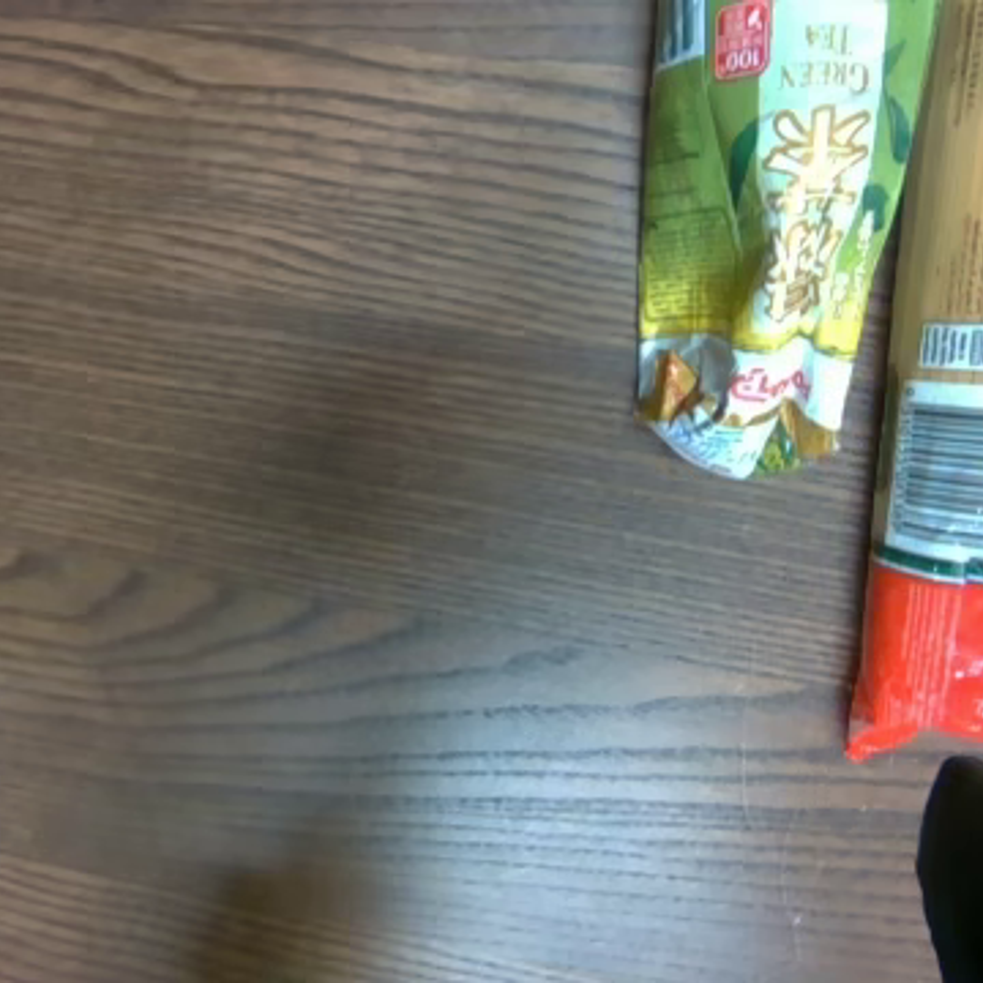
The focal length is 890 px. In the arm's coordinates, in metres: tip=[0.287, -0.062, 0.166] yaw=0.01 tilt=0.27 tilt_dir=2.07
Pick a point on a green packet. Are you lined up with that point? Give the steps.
Green packet: at (785, 91)
Going straight down, the gripper lands at: (515, 481)
Gap right in the image ~ 0.058 m
Gap up in the image ~ 0.097 m
Image right, in the arm's axes = (cos(yaw), sin(yaw)) = (cos(0.01), sin(0.01)) = (1.000, 0.010)
Image up, in the arm's axes = (-sin(yaw), cos(yaw)) = (-0.010, 1.000)
Move = gap right * image right + gap up * image up = 0.058 * (1.000, 0.010) + 0.097 * (-0.010, 1.000) = (0.057, 0.098) m
Goal = tip + move = (0.287, -0.062) + (0.057, 0.098) = (0.344, 0.036) m
Length of the move = sqrt(0.057**2 + 0.098**2) = 0.113 m
Lined up (within 0.02 m)? 0.113 >= 0.02, so no
